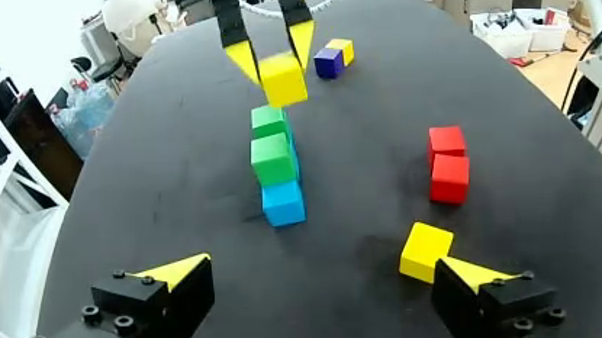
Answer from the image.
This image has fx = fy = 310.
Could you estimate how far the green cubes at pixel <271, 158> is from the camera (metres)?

0.240 m

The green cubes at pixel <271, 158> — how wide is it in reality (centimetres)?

3.5 cm

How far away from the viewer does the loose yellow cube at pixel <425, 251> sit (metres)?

0.194 m

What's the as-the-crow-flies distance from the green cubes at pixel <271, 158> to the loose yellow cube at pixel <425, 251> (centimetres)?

13.6 cm

